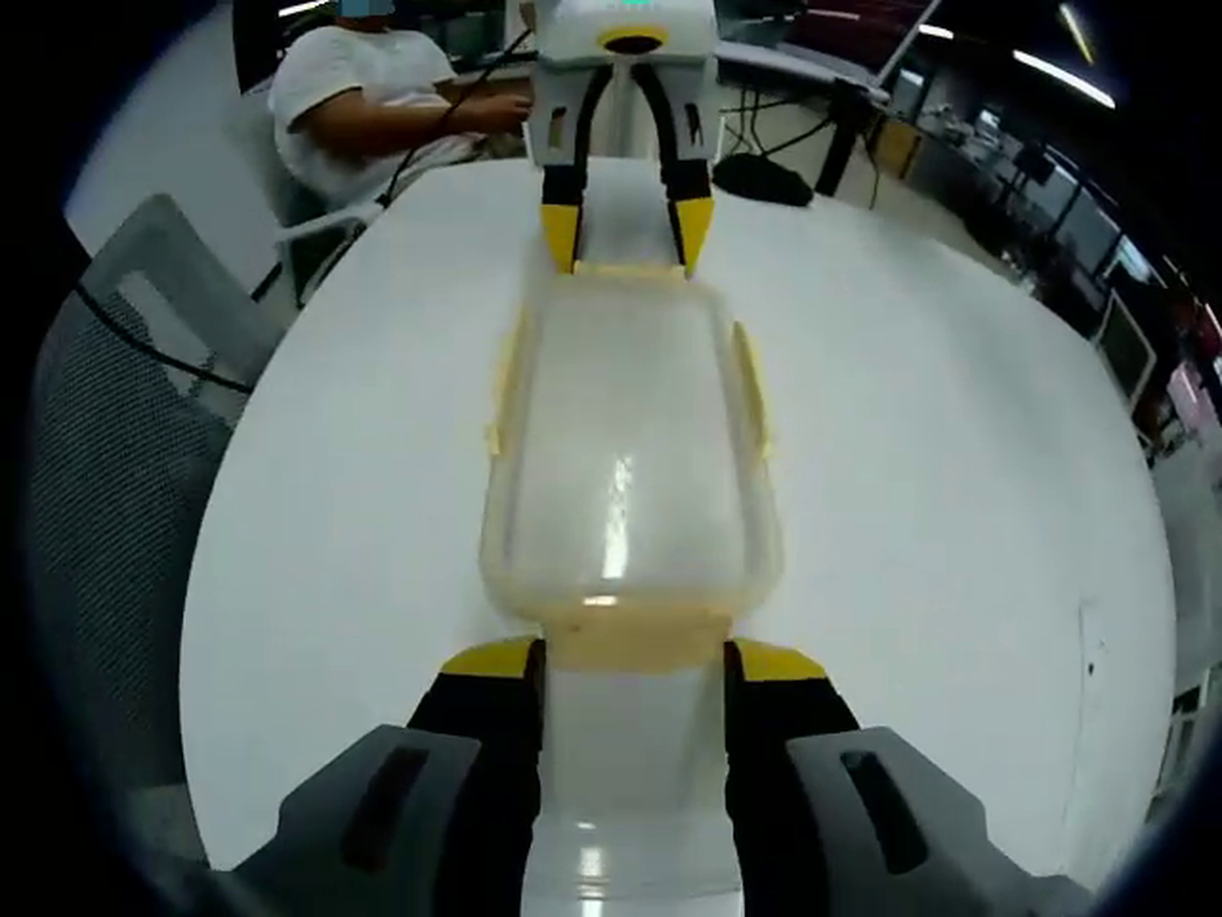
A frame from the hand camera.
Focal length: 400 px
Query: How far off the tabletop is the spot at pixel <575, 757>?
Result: Its height is 0.0 centimetres.
